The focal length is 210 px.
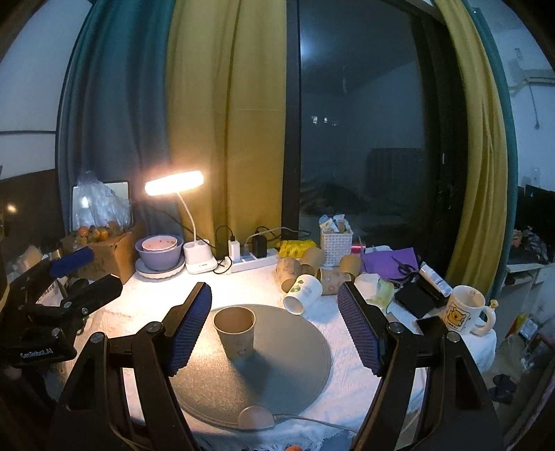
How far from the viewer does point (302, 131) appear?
0.713 meters

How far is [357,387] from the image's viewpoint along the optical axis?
0.258 metres

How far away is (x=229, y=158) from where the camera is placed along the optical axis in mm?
619

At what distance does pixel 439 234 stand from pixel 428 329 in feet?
2.667

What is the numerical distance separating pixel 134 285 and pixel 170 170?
0.367m

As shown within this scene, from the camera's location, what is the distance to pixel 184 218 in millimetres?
655

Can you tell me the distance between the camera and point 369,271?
0.580 m

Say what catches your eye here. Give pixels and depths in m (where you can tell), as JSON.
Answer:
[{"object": "white cup", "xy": [304, 293], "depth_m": 0.451}, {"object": "pale puck", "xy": [255, 417]}, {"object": "bear mug", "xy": [464, 309]}, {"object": "tabletop", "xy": [250, 283], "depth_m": 0.592}]

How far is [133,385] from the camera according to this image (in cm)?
22.2

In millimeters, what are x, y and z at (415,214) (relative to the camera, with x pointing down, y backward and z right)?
(-75, -1039, 810)

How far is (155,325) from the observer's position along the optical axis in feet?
0.233

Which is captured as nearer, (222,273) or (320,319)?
(320,319)

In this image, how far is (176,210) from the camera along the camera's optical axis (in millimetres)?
647

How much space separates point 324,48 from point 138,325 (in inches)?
44.70

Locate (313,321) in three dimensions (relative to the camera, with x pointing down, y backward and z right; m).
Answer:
(0.207, -0.433, 0.085)

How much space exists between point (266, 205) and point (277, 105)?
0.321 meters

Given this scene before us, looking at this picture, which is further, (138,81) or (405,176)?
(405,176)

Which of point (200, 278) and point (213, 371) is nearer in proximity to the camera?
point (213, 371)
